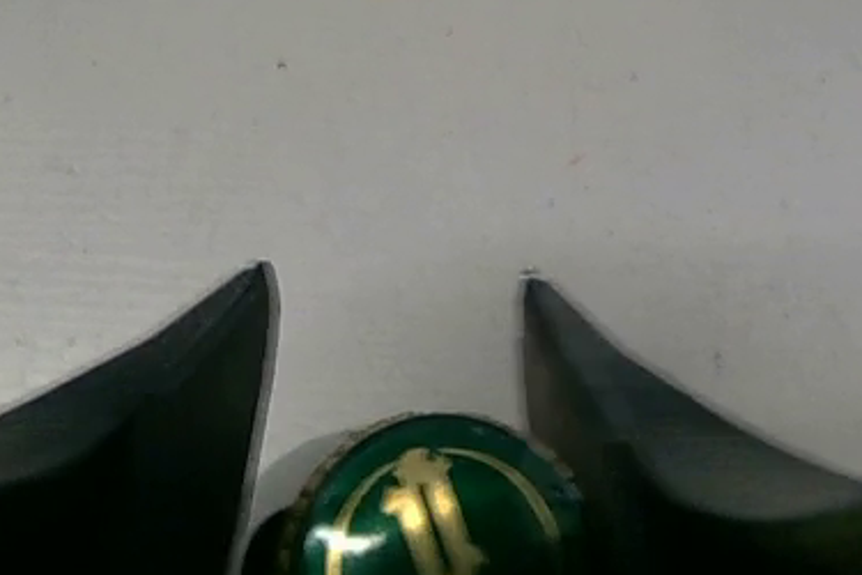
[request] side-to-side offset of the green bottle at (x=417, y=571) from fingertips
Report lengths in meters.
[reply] right by 0.006
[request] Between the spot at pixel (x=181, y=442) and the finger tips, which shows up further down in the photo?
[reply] the spot at pixel (x=181, y=442)
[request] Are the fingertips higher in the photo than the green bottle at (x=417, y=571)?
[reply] yes
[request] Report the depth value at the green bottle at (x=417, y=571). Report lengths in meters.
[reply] 0.073
